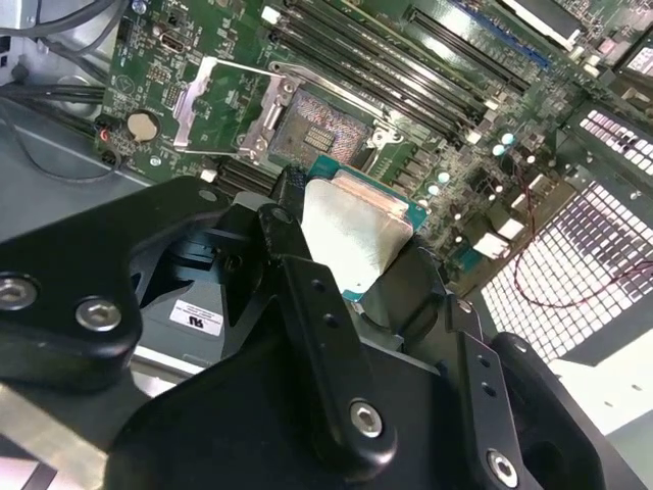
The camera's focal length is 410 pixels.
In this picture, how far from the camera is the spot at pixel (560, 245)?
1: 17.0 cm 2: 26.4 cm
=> 2
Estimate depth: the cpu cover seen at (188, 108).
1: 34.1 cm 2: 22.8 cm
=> 2
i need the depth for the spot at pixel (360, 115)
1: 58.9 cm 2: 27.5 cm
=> 2
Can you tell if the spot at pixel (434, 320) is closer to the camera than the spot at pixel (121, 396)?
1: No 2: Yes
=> 1
